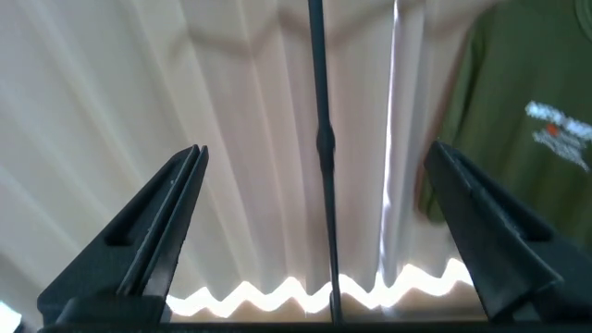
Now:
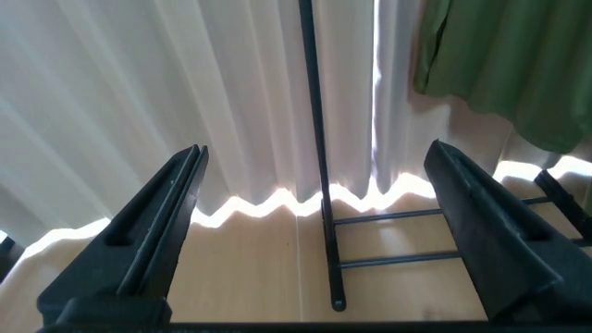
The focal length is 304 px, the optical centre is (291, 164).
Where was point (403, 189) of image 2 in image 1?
[408, 283]
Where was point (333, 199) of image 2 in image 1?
[342, 291]
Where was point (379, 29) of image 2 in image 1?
[389, 168]
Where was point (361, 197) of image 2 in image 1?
[368, 290]
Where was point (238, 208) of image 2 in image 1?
[248, 297]
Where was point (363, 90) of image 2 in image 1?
[372, 211]
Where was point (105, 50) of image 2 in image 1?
[139, 180]
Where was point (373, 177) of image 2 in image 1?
[379, 273]
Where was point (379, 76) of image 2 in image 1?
[388, 201]
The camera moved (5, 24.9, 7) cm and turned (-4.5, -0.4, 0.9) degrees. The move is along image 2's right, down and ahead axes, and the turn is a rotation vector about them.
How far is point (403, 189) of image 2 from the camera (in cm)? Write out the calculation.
Same point in image 1: (408, 283)
Lens distortion: small
With the camera's turn undone = (408, 283) rotated by (4.5, 0.4, -0.9) degrees = (409, 255)
Disparity in y = 255 - 189 = 66 px
Pixels from centre = 255 - 164 = 91 px
Depth = (focal length · move down - pixels from centre · move ahead) / disparity = (304 · 24.9 - 91 · 7) / 66 = (7569.6 - 637) / 66 = 6932.6 / 66 = 105.0 cm
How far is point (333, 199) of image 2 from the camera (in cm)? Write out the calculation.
Same point in image 1: (342, 291)
Lens distortion: small
With the camera's turn undone = (342, 291) rotated by (4.5, 0.4, -0.9) degrees = (344, 263)
Disparity in y = 263 - 199 = 64 px
Pixels from centre = 263 - 164 = 99 px
Depth = (focal length · move down - pixels from centre · move ahead) / disparity = (304 · 24.9 - 99 · 7) / 64 = (7569.6 - 693) / 64 = 6876.6 / 64 = 107.4 cm
